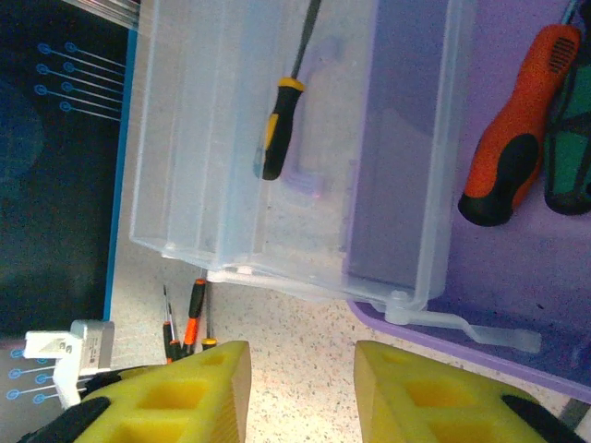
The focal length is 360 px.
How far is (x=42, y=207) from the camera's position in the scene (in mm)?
642

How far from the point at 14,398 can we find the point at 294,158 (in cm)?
68.4

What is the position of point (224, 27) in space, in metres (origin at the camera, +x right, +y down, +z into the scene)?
(-0.044, -0.122, 0.220)

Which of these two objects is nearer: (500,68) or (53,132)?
(500,68)

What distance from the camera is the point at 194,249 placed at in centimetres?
21.2

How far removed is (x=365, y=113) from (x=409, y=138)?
0.216 ft

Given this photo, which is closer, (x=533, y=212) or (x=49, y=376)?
(x=533, y=212)

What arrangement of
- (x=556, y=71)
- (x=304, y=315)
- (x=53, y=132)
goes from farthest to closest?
(x=53, y=132), (x=304, y=315), (x=556, y=71)

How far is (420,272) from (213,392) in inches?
3.51

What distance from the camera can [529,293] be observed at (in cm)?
18.6

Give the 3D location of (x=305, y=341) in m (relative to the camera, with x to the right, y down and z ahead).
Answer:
(0.007, 0.097, 0.303)

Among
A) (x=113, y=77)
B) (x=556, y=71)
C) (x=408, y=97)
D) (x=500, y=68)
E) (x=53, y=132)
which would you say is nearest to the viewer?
(x=556, y=71)

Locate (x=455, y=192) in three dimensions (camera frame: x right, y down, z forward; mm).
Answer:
(95, -20, 215)

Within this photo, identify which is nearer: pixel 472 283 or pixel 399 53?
pixel 472 283

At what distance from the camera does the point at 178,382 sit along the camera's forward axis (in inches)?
2.77

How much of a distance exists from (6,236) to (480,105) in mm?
727

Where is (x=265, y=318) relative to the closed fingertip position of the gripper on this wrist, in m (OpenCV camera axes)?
(-0.031, 0.054, 0.249)

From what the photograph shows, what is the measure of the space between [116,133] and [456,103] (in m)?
0.737

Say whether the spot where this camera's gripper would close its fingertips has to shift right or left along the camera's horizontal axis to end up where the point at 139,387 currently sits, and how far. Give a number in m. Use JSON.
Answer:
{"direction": "left", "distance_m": 0.031}

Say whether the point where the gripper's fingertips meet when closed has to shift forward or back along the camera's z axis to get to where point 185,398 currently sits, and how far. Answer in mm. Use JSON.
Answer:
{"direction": "back", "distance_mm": 21}

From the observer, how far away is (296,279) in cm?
17.3

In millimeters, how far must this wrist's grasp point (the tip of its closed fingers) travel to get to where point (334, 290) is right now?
69

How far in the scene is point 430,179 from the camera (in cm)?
13.0

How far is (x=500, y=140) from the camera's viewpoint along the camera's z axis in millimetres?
176

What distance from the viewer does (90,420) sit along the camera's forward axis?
0.187ft

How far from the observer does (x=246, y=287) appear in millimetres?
367

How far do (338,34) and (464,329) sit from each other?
0.256 metres
